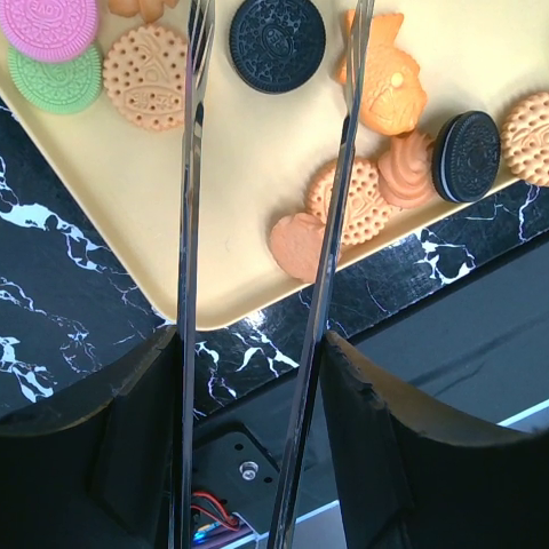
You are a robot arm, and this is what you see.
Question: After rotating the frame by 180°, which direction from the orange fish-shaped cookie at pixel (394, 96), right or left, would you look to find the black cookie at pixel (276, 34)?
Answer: Right

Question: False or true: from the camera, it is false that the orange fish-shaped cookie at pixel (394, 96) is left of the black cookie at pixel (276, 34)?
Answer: True

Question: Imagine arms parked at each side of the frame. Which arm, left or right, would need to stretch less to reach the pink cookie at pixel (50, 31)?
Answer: Left

